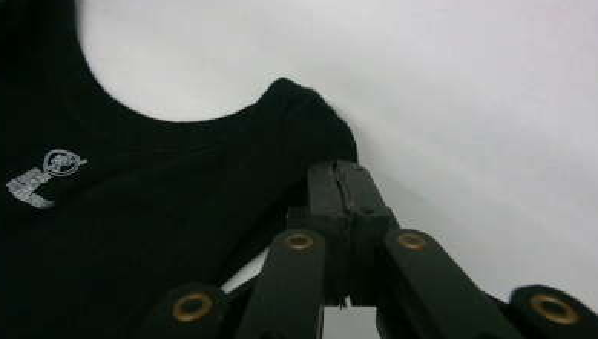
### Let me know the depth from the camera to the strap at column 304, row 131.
11.3 centimetres

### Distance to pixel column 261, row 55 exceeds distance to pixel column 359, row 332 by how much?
3.7 centimetres

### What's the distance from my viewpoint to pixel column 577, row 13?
15.4 centimetres

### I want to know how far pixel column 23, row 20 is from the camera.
13.2 centimetres

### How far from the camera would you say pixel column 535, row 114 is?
14.0 centimetres

